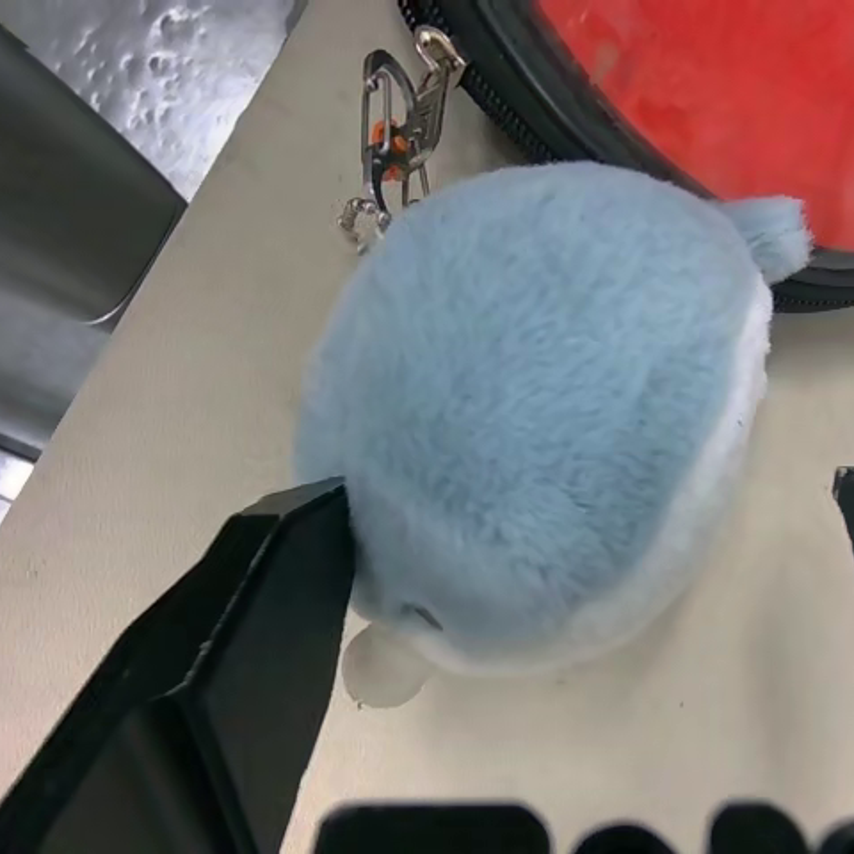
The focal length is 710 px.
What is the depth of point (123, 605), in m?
0.139
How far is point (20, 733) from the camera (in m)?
0.136
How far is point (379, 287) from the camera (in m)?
0.095
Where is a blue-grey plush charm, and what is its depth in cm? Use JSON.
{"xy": [538, 401], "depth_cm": 8.5}
